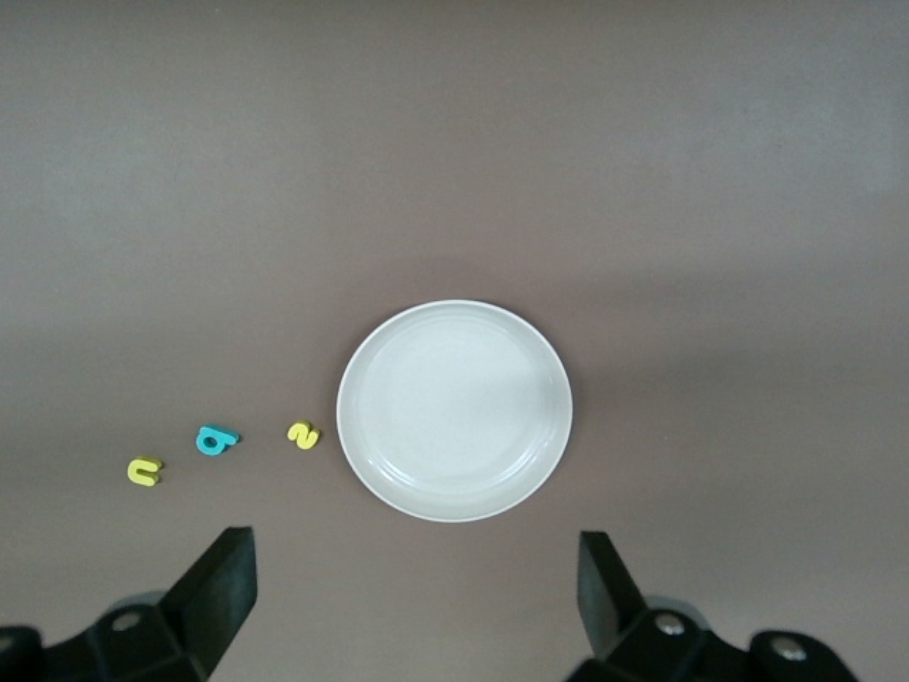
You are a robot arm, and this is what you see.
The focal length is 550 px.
### left or right of the jaws: the empty beige plate at (455, 409)
Tell me briefly.
My answer: right.

### Tool tip moves 200 mm along its heading. Still short of the empty beige plate at (455, 409) afterwards? Write 1 for yes and 0 for no.
1

